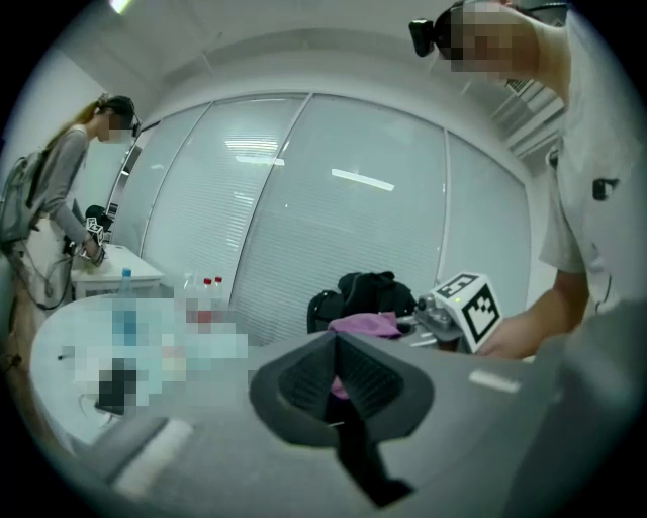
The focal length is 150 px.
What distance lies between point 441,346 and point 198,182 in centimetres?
143.3

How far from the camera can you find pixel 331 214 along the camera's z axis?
80.4 centimetres

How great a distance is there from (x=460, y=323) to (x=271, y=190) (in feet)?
3.156

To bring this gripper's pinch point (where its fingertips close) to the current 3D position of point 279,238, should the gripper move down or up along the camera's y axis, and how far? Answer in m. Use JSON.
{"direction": "up", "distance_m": 0.156}

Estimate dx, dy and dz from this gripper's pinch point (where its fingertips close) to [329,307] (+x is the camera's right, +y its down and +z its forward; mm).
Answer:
(-10, 112, 380)

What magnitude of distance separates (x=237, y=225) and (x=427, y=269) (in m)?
1.124

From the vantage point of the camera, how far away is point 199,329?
48.8cm

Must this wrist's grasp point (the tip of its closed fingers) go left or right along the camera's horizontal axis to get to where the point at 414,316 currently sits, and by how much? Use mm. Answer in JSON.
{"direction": "right", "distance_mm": 123}

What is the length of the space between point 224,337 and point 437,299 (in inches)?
29.11

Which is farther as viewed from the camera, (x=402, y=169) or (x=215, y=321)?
(x=402, y=169)

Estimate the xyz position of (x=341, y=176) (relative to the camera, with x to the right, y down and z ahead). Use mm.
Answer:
(67, -468, 821)

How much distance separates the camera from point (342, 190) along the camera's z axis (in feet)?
2.671

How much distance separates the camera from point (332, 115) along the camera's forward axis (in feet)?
2.819

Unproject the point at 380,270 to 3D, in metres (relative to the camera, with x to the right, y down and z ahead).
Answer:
(0.268, 0.071, 0.777)

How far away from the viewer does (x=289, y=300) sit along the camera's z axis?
2.525 ft

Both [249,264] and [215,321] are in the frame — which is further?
[249,264]

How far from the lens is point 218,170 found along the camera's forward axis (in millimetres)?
841

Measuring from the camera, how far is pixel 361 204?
2.646ft

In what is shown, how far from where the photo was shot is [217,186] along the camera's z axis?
831mm

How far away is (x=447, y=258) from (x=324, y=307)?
0.795 meters

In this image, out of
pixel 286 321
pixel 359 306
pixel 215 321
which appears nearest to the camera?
pixel 359 306

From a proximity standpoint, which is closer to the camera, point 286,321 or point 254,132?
point 286,321

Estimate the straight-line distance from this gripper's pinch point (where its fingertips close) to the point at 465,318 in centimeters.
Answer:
13.5

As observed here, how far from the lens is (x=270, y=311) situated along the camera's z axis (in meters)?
0.765

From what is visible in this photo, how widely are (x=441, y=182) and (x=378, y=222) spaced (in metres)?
0.555

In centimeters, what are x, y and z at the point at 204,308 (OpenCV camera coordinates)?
(-52.0, 21.2, 51.4)

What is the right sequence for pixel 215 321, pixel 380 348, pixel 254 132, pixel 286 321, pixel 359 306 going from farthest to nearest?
pixel 254 132 → pixel 286 321 → pixel 215 321 → pixel 359 306 → pixel 380 348
